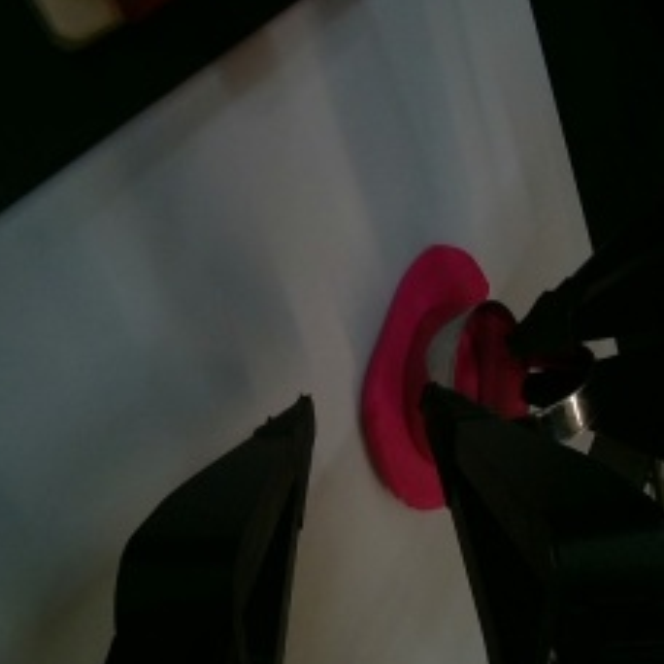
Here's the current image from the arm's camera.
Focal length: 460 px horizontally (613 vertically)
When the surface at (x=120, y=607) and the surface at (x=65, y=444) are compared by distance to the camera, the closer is the surface at (x=120, y=607).
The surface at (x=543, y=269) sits 285 mm from the camera.
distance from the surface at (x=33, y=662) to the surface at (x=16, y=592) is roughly 16 mm
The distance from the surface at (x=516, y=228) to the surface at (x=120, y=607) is 254 mm.
